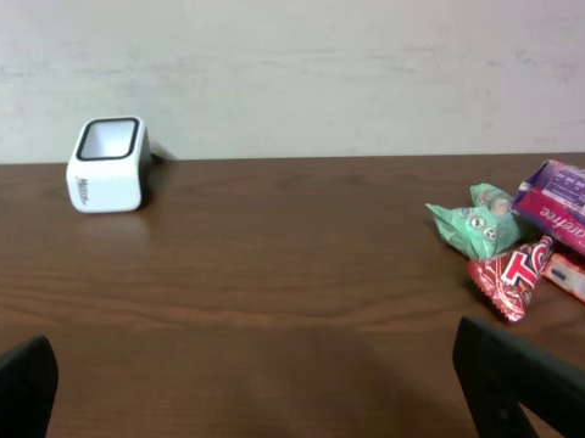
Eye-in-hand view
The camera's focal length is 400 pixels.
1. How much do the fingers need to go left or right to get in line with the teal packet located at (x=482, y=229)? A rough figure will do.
right 219 millimetres
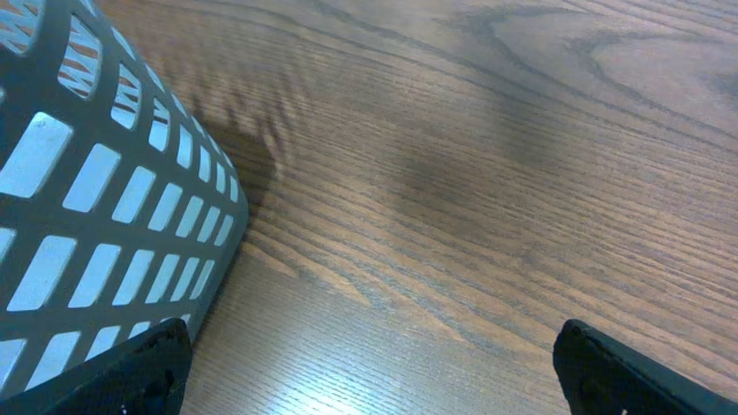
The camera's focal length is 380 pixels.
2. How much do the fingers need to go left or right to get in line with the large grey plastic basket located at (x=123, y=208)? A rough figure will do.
left 100 millimetres
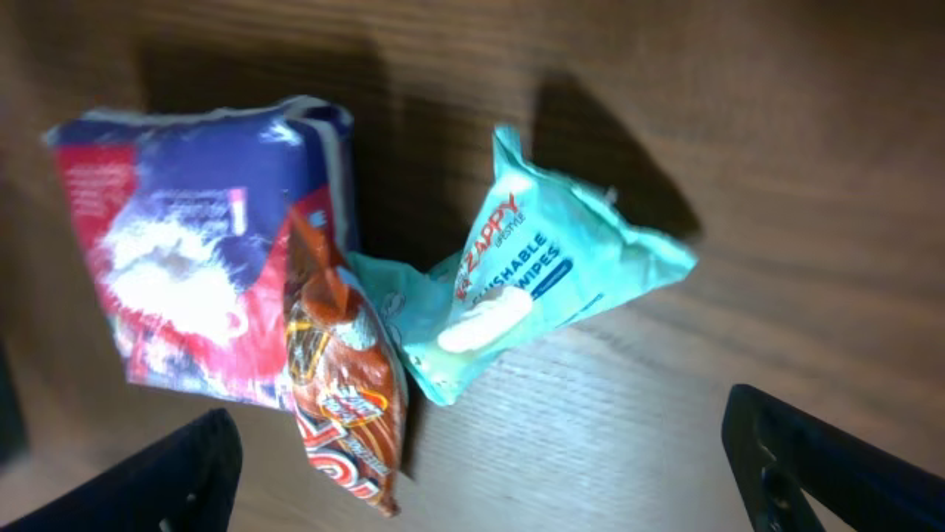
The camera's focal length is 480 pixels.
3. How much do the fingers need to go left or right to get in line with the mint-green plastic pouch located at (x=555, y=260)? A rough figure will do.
right 28 millimetres
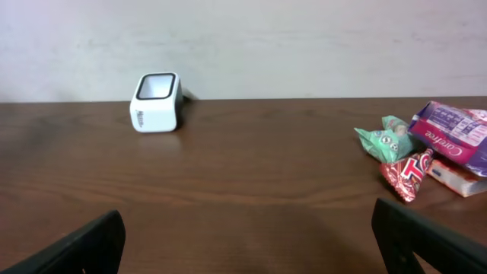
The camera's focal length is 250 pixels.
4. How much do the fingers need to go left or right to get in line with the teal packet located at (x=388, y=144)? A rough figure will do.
right 217 millimetres
